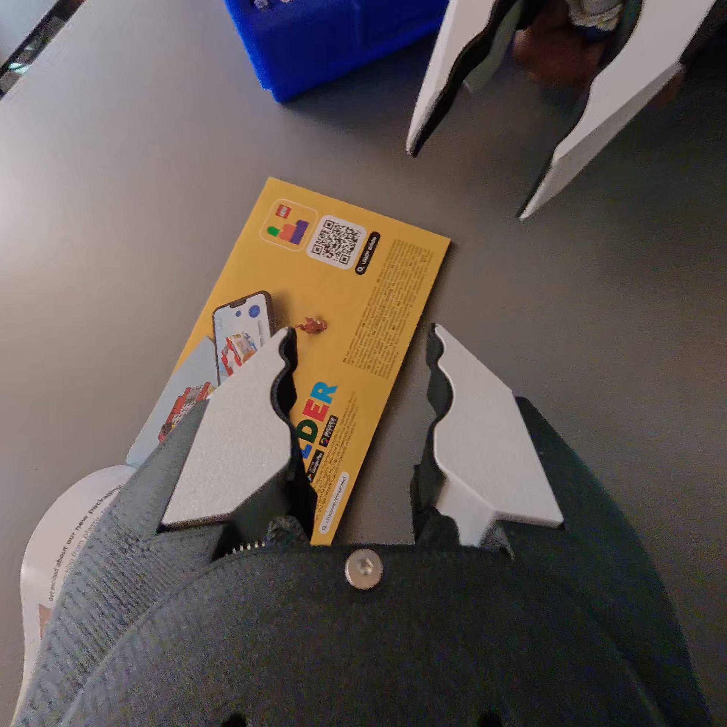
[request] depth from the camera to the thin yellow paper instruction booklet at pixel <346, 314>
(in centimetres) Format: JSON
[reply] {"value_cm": 18.6}
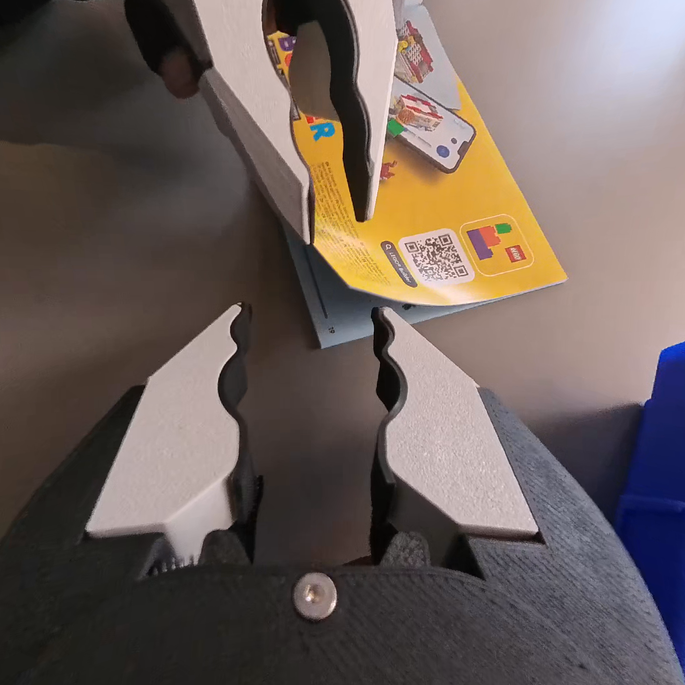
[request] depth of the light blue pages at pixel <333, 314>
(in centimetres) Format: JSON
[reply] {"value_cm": 16.9}
